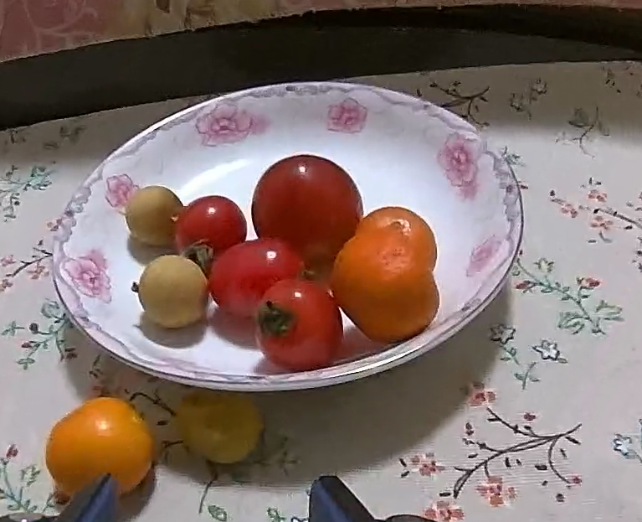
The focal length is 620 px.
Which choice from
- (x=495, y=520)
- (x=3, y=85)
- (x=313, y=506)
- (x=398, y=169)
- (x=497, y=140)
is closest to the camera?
(x=313, y=506)

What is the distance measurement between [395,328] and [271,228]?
69 millimetres

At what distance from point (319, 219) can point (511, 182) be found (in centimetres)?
7.7

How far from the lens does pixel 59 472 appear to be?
17.3 cm

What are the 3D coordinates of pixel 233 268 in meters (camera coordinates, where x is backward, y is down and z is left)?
(-0.218, 0.003, 0.031)

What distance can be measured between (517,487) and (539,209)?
0.139 metres

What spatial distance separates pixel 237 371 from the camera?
8.10 inches

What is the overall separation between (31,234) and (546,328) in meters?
0.247

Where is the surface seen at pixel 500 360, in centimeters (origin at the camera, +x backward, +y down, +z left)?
(-21.6, 3.4, -6.5)

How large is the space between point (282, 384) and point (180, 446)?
5.3cm

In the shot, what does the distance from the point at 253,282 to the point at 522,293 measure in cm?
10.6

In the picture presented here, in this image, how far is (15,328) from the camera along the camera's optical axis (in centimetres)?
24.6

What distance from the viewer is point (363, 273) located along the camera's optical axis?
19.0cm

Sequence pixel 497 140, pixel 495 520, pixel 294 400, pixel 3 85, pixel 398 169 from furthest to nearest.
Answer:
pixel 3 85 → pixel 497 140 → pixel 398 169 → pixel 294 400 → pixel 495 520

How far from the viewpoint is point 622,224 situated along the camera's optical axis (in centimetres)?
26.4

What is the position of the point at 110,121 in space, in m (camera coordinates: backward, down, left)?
(-0.361, -0.088, 0.126)

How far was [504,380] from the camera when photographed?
209 mm

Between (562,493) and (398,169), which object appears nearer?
(562,493)

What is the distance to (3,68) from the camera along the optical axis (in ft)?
1.167

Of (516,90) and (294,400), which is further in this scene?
(516,90)

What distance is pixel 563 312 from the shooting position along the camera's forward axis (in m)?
0.230

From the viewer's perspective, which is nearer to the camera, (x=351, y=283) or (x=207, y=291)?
(x=351, y=283)

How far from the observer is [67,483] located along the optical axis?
0.565 feet
